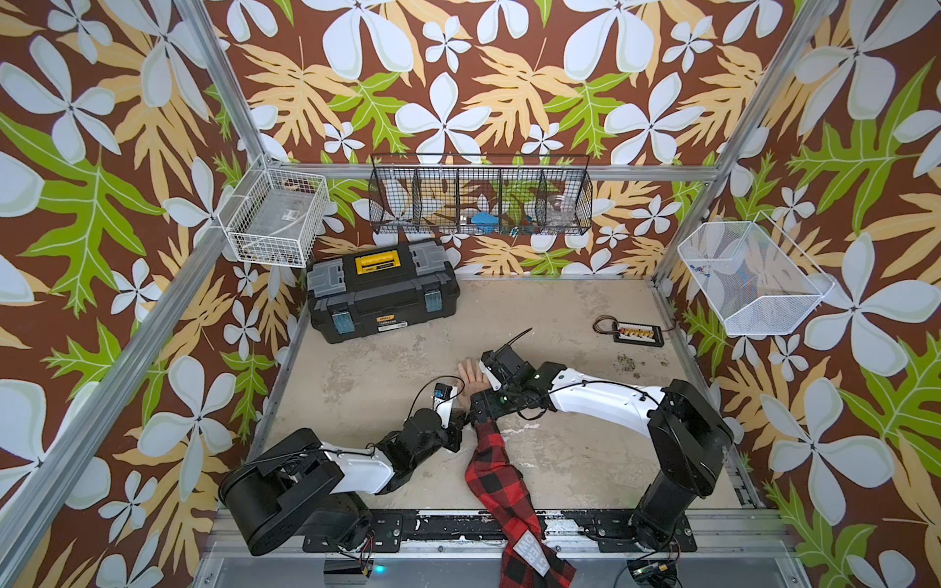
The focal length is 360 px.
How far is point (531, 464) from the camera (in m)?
0.852
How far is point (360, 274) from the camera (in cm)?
99.6
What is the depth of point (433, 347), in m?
1.064
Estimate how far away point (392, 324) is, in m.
1.064
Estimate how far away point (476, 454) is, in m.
0.821
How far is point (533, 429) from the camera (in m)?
0.905
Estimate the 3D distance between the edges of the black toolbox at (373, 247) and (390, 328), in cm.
24.4
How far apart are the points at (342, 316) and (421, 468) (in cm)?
43.7
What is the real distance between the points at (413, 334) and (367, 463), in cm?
52.5
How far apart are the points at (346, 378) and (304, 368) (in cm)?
13.2
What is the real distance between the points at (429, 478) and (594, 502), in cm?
37.7
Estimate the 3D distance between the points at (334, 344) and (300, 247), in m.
0.367
